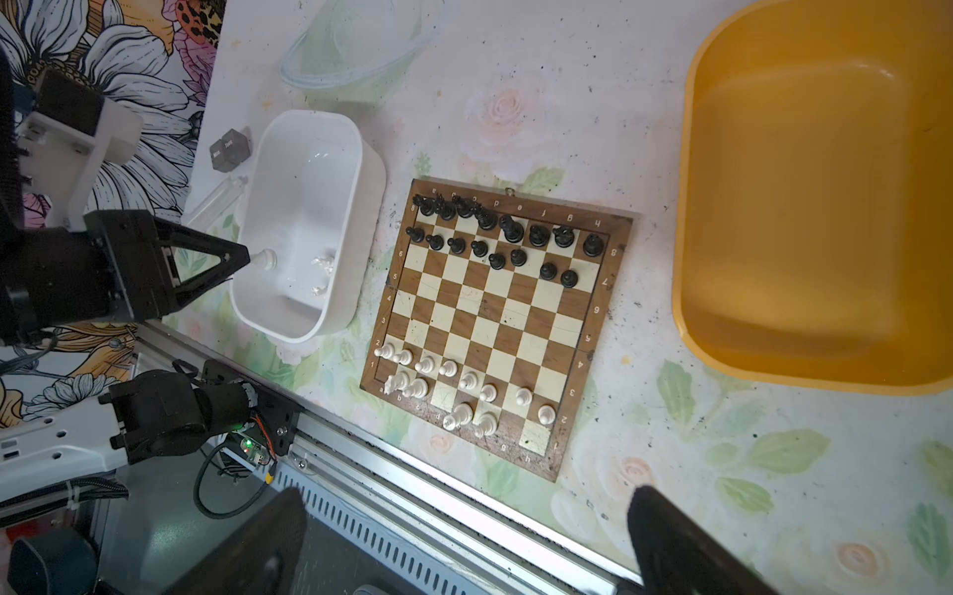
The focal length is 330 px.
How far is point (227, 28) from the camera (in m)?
0.549
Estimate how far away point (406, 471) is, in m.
0.392
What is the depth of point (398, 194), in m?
0.411
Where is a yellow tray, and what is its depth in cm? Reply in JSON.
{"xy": [812, 292], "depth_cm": 26.1}
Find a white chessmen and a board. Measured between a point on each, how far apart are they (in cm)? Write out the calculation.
White chessmen: at (458, 418), depth ≈ 32.2 cm
Board: at (517, 327), depth ≈ 33.3 cm
Gap in the image plane ≈ 10.1 cm
Depth gap = 33.3 - 32.2 = 1.1 cm
Total distance = √(gap in the image plane² + depth gap²) = √(10.1² + 1.1²) = 10.2 cm
